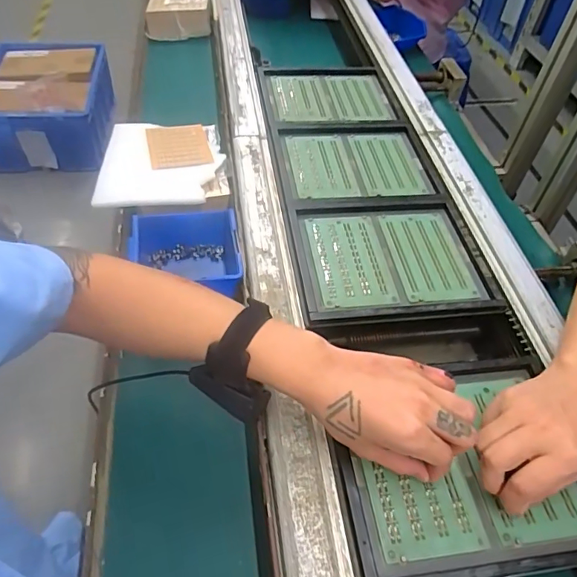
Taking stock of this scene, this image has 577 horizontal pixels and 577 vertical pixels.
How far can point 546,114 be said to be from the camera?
0.798 meters

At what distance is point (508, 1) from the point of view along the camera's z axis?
2393 millimetres

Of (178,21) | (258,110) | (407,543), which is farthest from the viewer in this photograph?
(178,21)

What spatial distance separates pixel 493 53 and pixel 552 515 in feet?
8.686

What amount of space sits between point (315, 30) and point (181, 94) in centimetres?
38.4

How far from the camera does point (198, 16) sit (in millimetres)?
975

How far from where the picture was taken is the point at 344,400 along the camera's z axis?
362mm

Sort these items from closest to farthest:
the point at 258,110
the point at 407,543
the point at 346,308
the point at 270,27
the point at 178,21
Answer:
the point at 407,543 < the point at 346,308 < the point at 258,110 < the point at 178,21 < the point at 270,27

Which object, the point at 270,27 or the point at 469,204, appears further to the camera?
the point at 270,27

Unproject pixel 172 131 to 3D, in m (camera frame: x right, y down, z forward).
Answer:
(-0.178, -0.239, 0.731)

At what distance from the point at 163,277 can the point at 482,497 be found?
325 mm

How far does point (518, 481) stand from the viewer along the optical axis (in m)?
0.361

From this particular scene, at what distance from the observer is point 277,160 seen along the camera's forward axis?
26.33 inches

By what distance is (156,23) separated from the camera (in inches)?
38.48

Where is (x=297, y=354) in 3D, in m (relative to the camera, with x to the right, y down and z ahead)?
(0.007, 0.052, 0.375)

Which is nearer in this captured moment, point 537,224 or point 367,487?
point 367,487

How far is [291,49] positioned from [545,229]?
0.783 m

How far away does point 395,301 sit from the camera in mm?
526

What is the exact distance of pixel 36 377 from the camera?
1.298m

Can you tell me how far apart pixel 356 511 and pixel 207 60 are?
3.223 feet

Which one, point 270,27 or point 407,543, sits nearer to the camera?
point 407,543

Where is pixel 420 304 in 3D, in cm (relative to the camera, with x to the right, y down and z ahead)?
(14.2, 1.7, 51.6)

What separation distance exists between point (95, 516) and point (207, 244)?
332 millimetres
